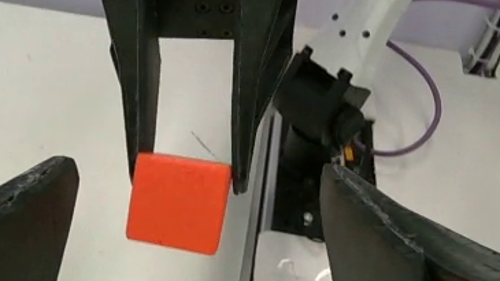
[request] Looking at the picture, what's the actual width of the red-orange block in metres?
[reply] approximately 0.029 m
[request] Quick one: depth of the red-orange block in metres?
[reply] approximately 0.167 m
